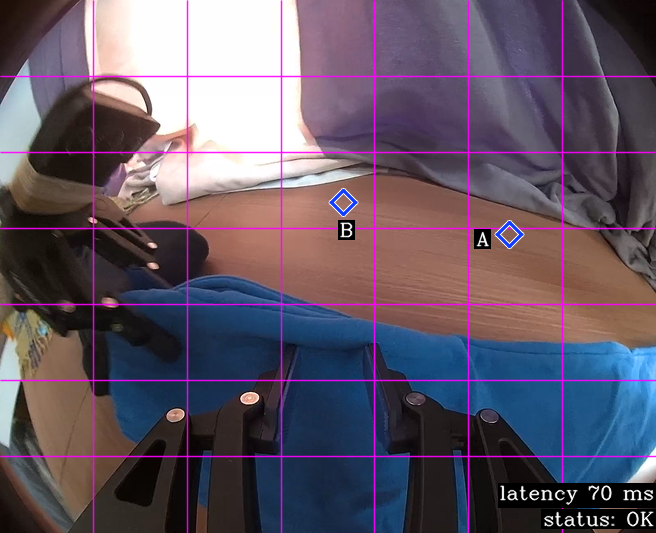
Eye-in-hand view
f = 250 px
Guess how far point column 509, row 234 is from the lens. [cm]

24.4

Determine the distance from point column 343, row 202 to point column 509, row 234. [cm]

21.3

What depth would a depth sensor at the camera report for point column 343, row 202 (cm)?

31.3

